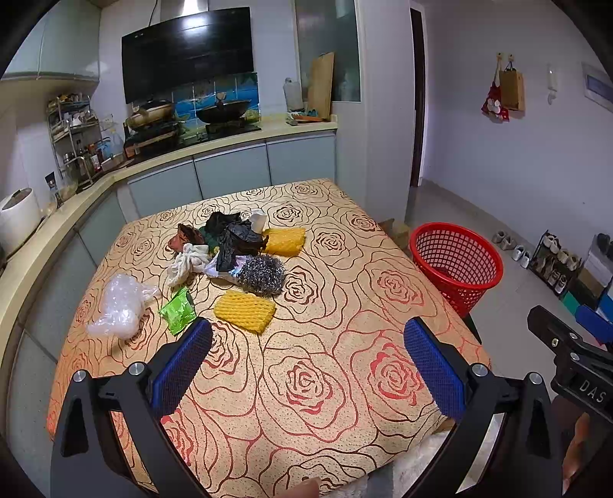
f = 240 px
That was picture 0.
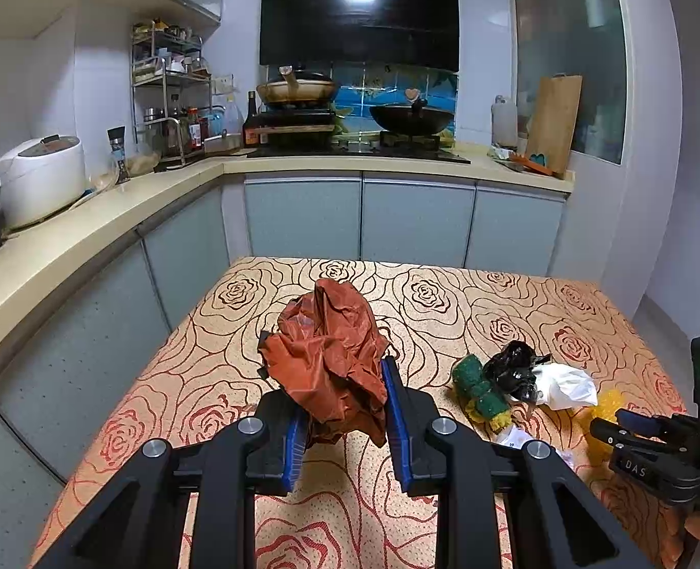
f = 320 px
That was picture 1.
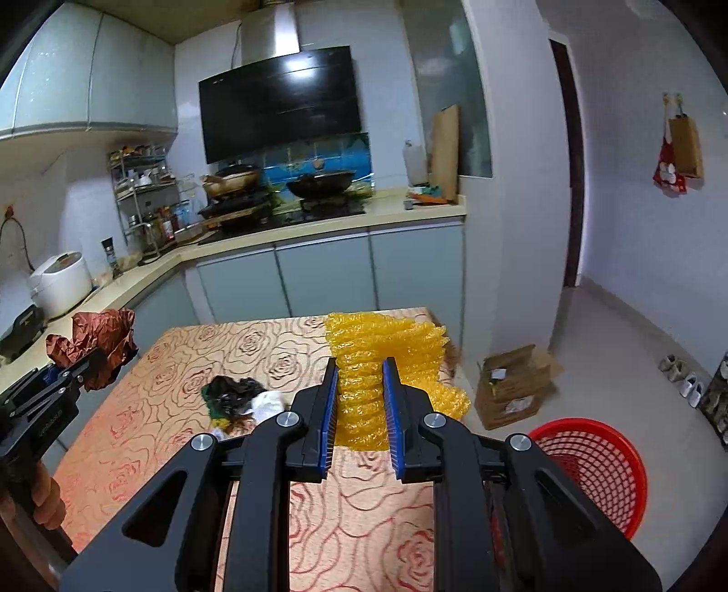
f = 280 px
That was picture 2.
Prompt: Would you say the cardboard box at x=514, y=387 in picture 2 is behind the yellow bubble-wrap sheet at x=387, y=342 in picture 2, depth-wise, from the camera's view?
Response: yes

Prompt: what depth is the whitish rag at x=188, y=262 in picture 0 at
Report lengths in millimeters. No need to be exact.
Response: 347

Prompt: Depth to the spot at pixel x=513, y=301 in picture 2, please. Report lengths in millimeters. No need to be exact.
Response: 887

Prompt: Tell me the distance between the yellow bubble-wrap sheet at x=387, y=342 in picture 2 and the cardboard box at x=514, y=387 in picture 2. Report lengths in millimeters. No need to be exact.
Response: 972

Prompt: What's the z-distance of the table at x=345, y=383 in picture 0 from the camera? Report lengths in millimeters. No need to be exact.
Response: 222

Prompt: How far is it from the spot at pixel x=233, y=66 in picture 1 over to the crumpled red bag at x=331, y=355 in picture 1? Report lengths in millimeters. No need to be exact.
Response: 1547

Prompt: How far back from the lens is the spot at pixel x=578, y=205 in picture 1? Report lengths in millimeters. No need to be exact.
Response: 852

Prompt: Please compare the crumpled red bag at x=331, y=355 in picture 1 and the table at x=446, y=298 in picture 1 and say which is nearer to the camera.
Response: crumpled red bag

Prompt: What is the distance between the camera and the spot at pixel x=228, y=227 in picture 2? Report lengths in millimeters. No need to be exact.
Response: 1228

